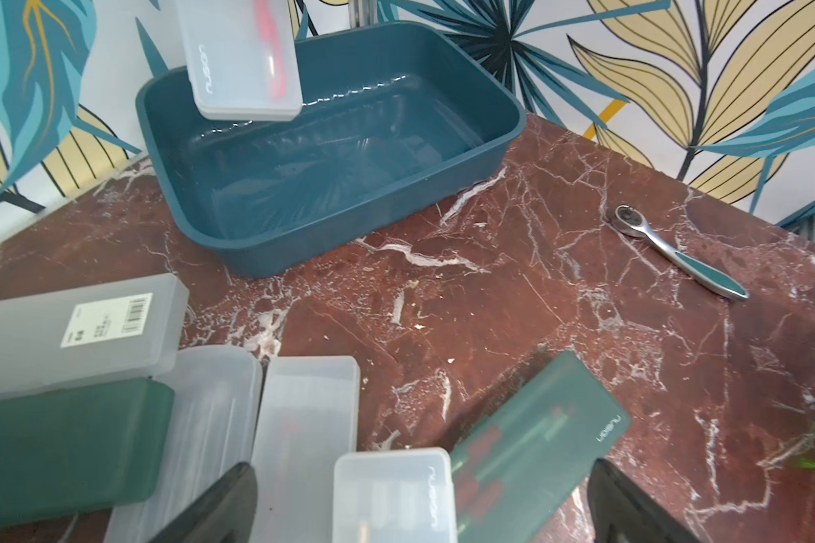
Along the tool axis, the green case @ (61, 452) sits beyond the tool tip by 8.0 cm.
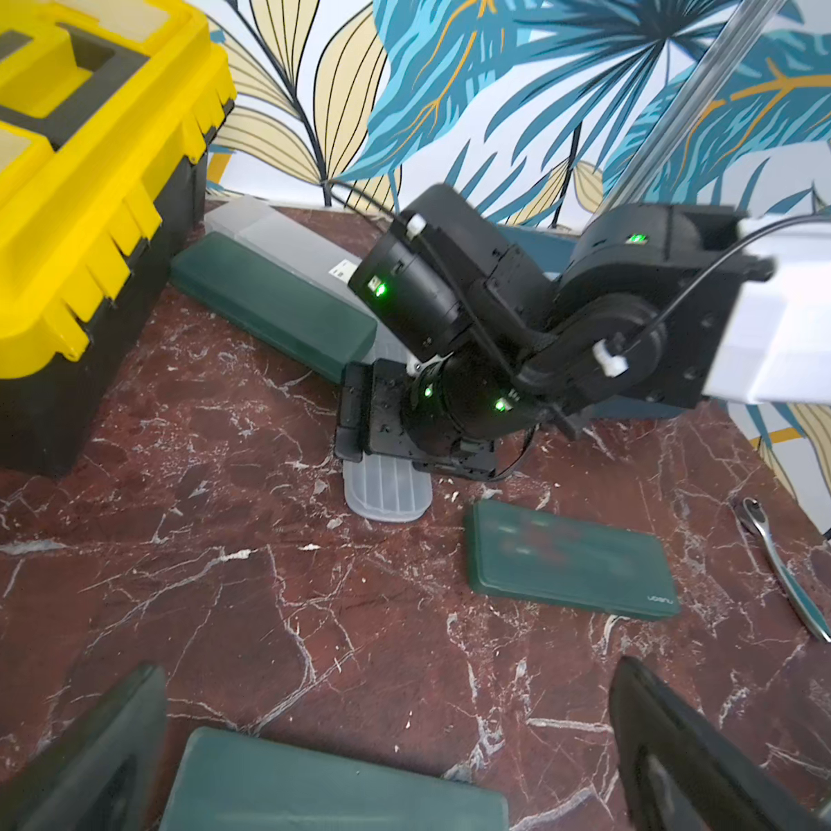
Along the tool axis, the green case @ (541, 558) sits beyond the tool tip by 24.0 cm.
